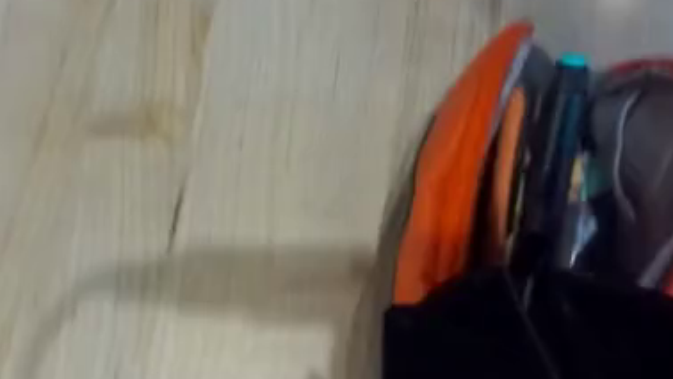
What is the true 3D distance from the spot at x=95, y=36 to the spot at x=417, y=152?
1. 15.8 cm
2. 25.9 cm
1
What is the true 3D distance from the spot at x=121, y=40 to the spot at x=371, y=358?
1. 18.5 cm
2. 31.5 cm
1
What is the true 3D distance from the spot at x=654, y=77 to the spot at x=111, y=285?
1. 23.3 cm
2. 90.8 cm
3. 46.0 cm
1
